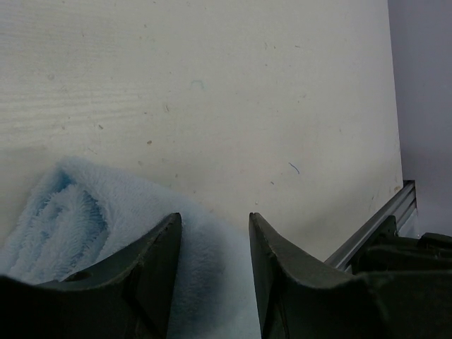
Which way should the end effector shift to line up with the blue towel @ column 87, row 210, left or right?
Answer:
left
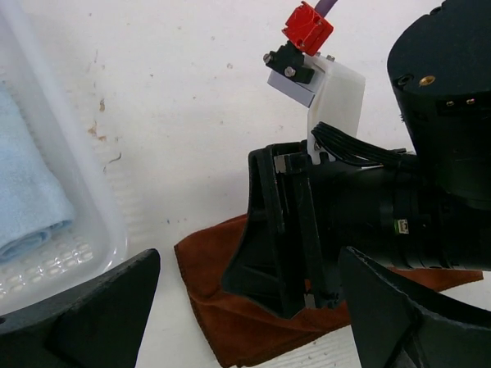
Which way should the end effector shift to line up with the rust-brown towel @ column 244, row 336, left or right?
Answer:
left
